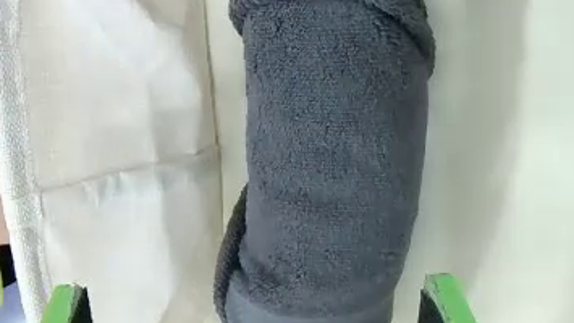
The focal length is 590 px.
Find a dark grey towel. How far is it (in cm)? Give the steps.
Location: (330, 125)
Opposite edges: (248, 111), (428, 120)
Size in the image = sqrt((428 - 248)^2 + (120 - 111)^2) = 180 px
True size: about 6.8 cm
Depth = focal length * true size / size in the image = 590 * 6.8 / 180 = 22.3 cm
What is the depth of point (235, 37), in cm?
30.1
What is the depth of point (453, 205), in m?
0.260
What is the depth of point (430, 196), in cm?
26.5
